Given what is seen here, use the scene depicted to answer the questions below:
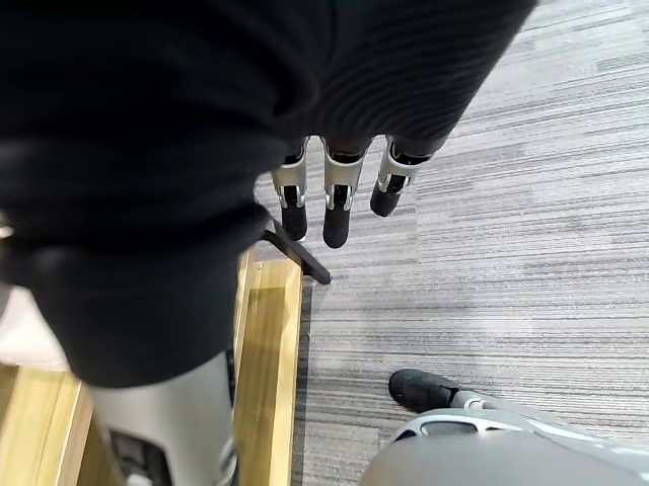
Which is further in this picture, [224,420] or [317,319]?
[317,319]

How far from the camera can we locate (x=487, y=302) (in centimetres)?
51.0

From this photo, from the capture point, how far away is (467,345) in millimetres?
499

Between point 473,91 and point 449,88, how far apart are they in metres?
0.010

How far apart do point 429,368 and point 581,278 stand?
0.277 m

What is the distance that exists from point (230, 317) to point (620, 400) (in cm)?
59.1

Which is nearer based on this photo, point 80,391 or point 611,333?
point 80,391

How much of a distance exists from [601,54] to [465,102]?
0.799 metres

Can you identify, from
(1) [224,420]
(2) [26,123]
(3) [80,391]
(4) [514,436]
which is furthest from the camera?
(3) [80,391]

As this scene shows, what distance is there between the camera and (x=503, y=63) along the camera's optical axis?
645 mm

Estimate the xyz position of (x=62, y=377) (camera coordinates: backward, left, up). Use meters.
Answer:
(-0.212, 0.177, -0.086)

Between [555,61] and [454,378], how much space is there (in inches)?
25.69

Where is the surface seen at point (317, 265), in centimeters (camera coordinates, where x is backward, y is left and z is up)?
(-58.1, -0.5, -2.0)

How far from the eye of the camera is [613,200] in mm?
492

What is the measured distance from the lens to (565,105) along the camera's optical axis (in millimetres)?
566

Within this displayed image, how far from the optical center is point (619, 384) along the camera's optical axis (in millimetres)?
416

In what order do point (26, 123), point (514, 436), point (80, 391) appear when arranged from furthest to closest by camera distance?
point (80, 391) > point (514, 436) > point (26, 123)

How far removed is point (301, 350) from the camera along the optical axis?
599 mm

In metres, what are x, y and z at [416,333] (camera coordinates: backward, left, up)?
(-0.532, -0.176, -0.137)

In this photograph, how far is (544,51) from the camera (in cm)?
61.6

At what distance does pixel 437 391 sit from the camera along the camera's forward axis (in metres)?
0.474

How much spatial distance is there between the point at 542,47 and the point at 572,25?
0.244ft

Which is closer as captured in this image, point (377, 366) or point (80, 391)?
point (80, 391)
